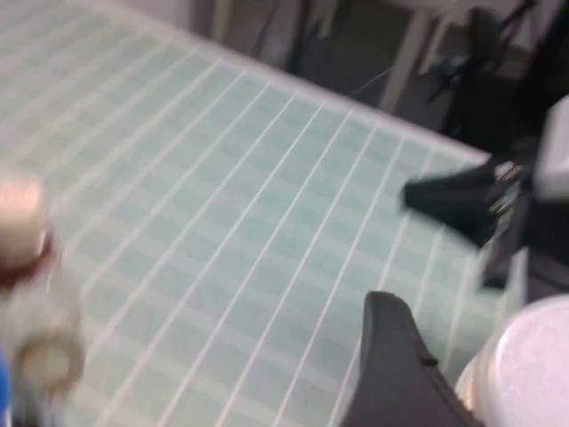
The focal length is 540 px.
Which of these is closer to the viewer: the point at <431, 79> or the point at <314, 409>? point at <314, 409>
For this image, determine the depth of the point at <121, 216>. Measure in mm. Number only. 520
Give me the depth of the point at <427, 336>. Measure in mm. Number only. 477
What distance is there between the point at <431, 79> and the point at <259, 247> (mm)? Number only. 1999
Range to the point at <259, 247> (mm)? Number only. 523
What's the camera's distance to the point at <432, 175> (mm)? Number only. 622
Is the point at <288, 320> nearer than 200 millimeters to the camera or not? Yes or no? no
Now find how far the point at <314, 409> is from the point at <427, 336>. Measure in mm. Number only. 129
